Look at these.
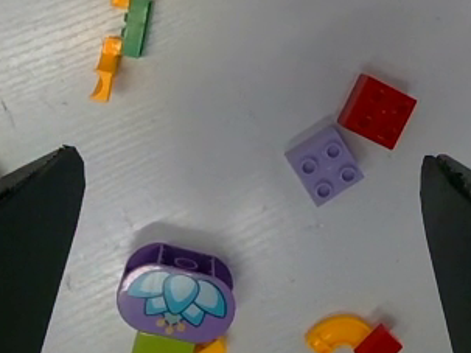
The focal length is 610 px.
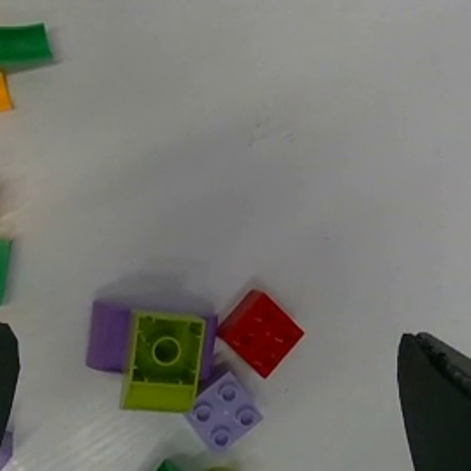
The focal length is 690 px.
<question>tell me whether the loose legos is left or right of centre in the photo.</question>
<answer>left</answer>
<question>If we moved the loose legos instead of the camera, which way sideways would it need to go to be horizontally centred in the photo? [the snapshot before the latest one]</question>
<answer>left</answer>
